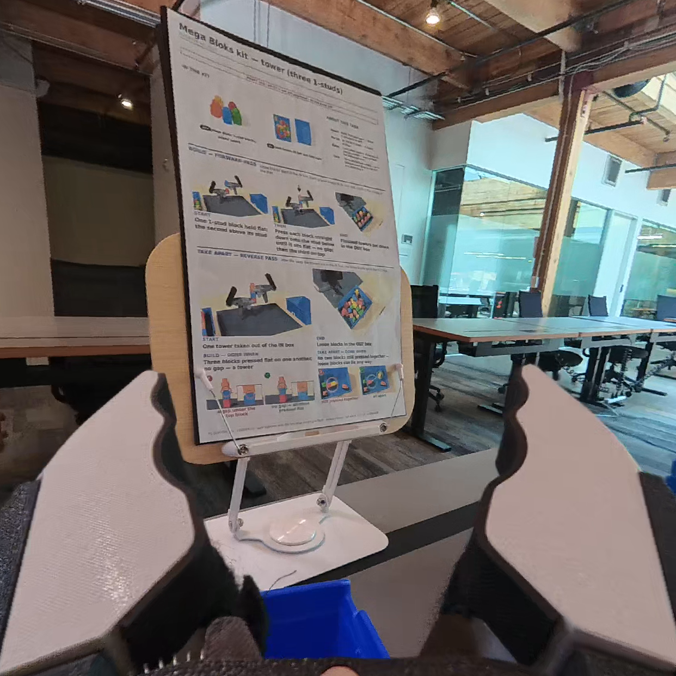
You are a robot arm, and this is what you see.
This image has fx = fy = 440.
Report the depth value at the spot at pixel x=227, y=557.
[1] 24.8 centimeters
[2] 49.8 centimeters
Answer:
[2]
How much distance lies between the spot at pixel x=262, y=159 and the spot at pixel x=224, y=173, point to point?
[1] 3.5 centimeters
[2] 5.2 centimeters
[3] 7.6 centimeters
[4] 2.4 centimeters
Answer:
[2]
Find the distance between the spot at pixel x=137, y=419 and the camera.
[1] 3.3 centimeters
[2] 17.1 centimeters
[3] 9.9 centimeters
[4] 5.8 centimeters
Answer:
[3]
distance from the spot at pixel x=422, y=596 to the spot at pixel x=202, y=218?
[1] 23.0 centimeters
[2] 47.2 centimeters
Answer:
[2]
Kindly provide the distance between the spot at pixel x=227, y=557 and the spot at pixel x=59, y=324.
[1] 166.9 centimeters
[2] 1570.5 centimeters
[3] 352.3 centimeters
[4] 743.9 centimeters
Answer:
[1]
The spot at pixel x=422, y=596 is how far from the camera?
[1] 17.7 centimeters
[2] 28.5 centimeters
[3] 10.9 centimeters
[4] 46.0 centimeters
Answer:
[4]
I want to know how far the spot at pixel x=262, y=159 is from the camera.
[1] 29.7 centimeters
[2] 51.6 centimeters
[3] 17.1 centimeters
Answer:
[2]
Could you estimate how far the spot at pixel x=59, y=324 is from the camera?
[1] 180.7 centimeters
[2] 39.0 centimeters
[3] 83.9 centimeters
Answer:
[1]
